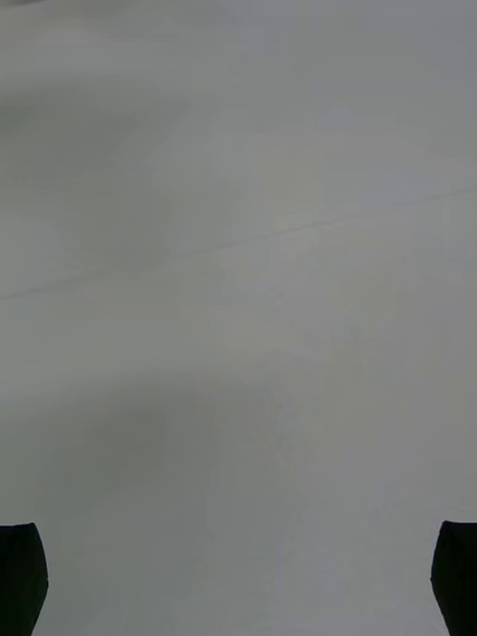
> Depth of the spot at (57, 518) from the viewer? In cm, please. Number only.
32.8
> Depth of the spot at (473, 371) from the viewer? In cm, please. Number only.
35.2
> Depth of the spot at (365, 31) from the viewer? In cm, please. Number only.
51.1
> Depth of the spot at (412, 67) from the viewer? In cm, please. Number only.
48.4
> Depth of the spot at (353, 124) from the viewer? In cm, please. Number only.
45.8
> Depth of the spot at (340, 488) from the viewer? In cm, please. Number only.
32.5
